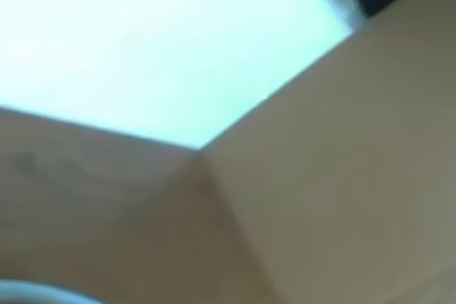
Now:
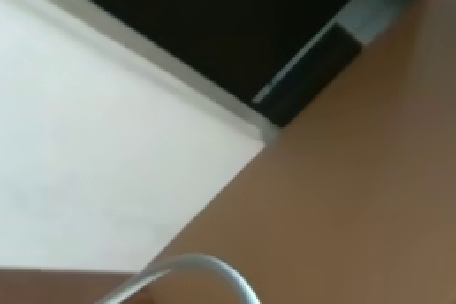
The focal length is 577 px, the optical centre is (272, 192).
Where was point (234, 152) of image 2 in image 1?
[322, 34]
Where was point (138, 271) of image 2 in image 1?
[201, 146]
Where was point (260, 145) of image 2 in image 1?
[345, 30]
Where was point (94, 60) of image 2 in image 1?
out of view
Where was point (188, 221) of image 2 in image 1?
[259, 102]
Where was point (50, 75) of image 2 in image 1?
out of view
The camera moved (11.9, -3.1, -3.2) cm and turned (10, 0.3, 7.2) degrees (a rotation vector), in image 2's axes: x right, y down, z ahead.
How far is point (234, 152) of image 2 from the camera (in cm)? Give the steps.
Match in image 1: (322, 34)
Lens distortion: small
Corrected for the turn = (322, 34) rotated by (-10, -0.3, -7.2) degrees = (304, 134)
Shift in x = 304 − 234 = 70 px
Pixels from centre = 304 − 272 = 32 px
Depth = (focal length × move right − pixels from centre × move ahead) ÷ shift = (577 × 11.9 − 32 × (-3.2)) ÷ 70 = (6866.3 − (-102.4)) ÷ 70 = 6968.7 ÷ 70 = 99.6 cm
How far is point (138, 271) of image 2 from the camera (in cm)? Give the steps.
Match in image 1: (201, 146)
Lens distortion: small
Corrected for the turn = (201, 146) rotated by (-10, -0.3, -7.2) degrees = (199, 256)
Shift in x = 199 − 138 = 61 px
Pixels from centre = 199 − 272 = -73 px
Depth = (focal length × move right − pixels from centre × move ahead) ÷ shift = (577 × 11.9 − (-73) × (-3.2)) ÷ 61 = (6866.3 − 233.6) ÷ 61 = 6632.7 ÷ 61 = 108.7 cm
